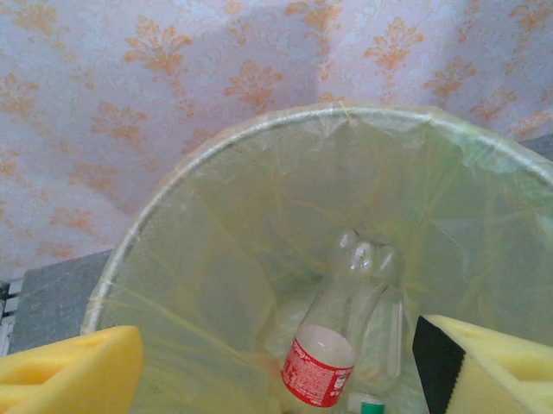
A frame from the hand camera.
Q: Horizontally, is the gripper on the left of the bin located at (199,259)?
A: No.
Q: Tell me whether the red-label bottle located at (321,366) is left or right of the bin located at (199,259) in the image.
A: right
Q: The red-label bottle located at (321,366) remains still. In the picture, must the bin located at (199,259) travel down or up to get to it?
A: down
